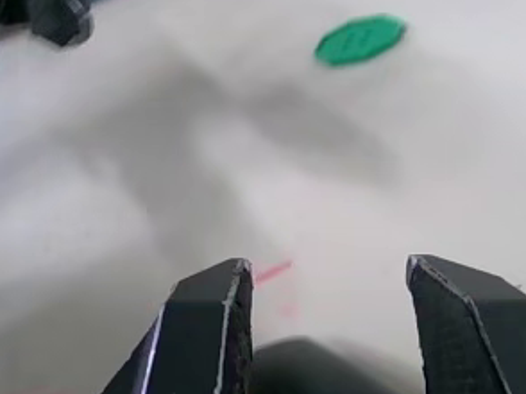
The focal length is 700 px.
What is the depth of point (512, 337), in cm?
7.0
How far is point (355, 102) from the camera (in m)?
0.326
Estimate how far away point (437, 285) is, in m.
0.085
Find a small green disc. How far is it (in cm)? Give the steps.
Pixel: (358, 40)
Edge pixels: (315, 55), (405, 25)
Size in pixels = sqrt((405 - 315)**2 + (55 - 25)**2) = 95 px
Real size ~ 4.9 cm
Distance = focal length * real size / size in pixels = 700 * 4.9 / 95 = 36.1 cm
